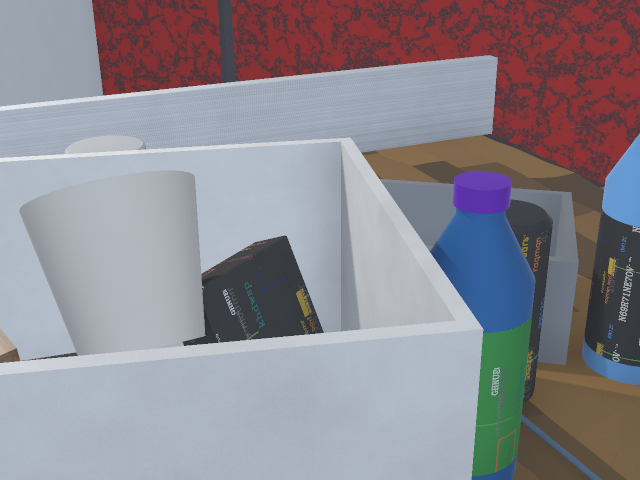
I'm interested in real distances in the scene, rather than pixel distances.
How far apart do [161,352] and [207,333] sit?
141mm

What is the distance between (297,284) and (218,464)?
191 mm

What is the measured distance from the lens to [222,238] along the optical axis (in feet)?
1.816

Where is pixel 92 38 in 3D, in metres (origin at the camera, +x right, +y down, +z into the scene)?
(-1.139, -1.009, 4.101)

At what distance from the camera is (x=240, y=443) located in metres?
0.316

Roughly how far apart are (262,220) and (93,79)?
3856mm

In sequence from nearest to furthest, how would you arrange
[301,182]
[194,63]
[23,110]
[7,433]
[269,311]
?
[7,433] < [269,311] < [301,182] < [23,110] < [194,63]

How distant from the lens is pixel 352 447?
32.6cm

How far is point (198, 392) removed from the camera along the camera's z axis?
0.304m

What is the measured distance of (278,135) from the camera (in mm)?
1033

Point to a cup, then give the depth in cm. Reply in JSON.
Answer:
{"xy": [122, 260], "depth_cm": 37.9}

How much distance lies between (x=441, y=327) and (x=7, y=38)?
146.46 inches

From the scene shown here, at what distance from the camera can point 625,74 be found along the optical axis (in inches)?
120.57

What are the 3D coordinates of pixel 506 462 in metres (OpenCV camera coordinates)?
(0.108, 0.129, 0.474)

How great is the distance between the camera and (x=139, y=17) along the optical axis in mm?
3960

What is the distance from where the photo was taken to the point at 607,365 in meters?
0.582

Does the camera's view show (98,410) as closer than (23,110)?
Yes

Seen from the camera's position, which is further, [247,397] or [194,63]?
[194,63]
